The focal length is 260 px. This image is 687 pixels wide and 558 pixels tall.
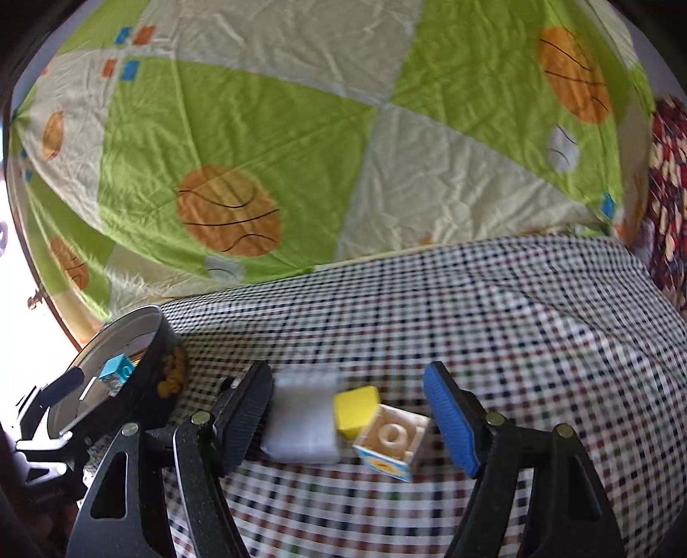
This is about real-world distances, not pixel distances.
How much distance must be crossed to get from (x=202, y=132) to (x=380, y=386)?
36.4 centimetres

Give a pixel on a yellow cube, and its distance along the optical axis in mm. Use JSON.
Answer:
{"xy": [357, 410], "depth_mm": 164}

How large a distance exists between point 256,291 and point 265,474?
0.296 m

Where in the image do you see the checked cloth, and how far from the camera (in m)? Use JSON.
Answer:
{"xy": [494, 309], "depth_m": 0.239}

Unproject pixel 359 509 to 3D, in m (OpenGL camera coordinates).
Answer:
(0.008, -0.135, -0.125)

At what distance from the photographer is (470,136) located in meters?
0.255

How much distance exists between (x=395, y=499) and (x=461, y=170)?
345 millimetres

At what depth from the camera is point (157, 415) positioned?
19.8 cm

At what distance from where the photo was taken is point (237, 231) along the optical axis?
13.84 inches

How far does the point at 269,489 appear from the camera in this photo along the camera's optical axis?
146 mm

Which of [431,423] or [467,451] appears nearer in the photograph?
[467,451]

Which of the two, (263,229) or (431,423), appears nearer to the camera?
(431,423)

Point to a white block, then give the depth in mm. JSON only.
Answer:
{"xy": [303, 416], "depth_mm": 175}

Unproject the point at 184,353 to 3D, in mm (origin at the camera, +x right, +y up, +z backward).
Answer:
(-210, -76, -291)

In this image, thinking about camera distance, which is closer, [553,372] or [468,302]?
[553,372]

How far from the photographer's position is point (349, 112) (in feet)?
0.834

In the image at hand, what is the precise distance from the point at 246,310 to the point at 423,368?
0.857 ft

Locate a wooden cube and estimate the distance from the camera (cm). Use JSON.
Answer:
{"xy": [393, 442], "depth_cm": 12.7}

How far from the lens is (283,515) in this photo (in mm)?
127

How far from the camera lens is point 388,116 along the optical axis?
10.00 inches

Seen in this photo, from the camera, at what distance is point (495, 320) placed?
0.747 ft
